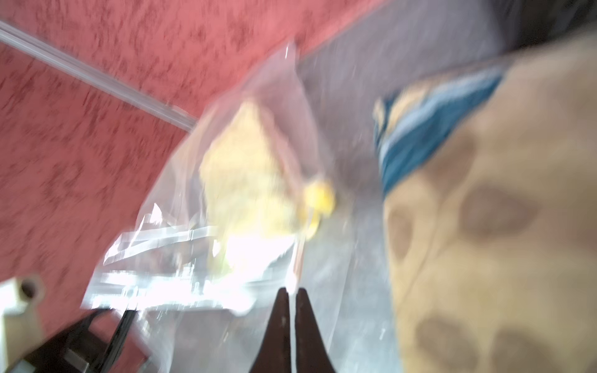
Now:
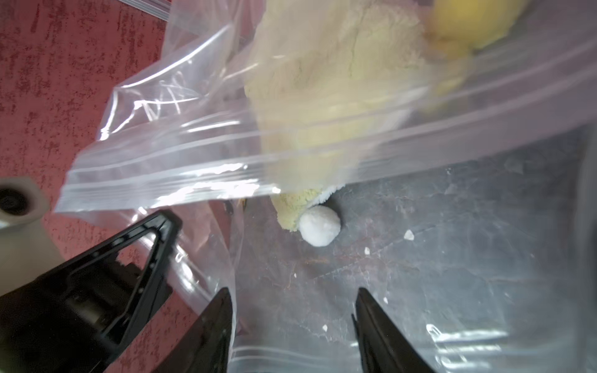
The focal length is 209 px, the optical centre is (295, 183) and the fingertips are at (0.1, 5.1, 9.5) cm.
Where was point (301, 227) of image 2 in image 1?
[233, 308]
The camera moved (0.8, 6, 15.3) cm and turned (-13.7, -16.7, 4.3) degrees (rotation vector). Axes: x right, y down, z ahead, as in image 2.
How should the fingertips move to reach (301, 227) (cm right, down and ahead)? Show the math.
In image 1: (233, 308)
Lens distortion: small, but non-square pixels can throw off triangulation
Estimated depth ≈ 25.7 cm
Right of the camera ≈ 0.7 cm
Down from the camera ≈ 5.0 cm
Offset = (right, down, depth) - fingertips = (0.7, 5.0, 25.7) - (0.1, 5.1, 9.5) = (0.6, -0.1, 16.2) cm
Would the fingertips close on that exact spot? no
